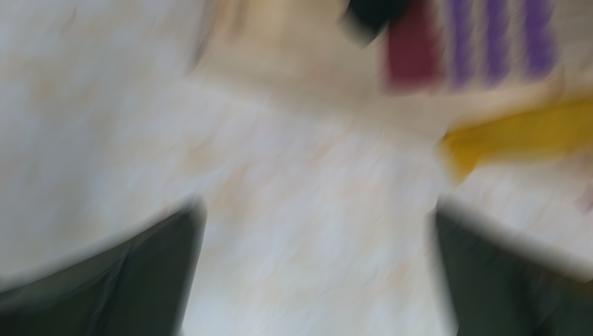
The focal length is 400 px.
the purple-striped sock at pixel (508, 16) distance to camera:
186 mm.
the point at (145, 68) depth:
320 mm.
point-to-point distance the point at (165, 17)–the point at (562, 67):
291 mm.
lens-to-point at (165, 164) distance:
315 mm.
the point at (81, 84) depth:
296 mm.
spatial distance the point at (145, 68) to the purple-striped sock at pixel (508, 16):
259 mm.
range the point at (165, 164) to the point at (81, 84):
83 mm.
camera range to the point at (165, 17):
335 mm.
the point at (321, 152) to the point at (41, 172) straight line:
224 mm.
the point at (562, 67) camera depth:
174 mm.
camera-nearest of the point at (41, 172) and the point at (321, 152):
The point at (41, 172).
